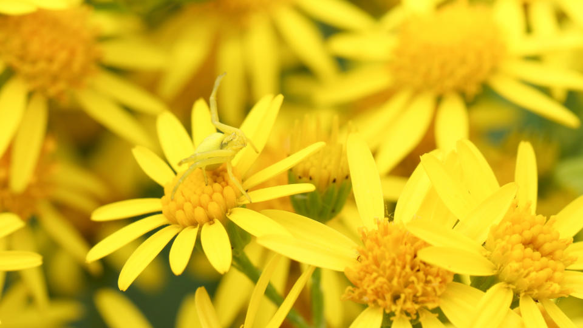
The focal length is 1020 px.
I want to know how far the yellow crab spider is from the camera. I need it in cm.
Answer: I'd say 7.1 cm.
From the image, estimate how long the daisy-like flower at 198,195 really is. I need it in cm.
Answer: It measures roughly 1.9 cm.
Checking: how far is the daisy-like flower at 198,195 from my camera right now, in cm?
Answer: The daisy-like flower at 198,195 sits about 7.2 cm away.
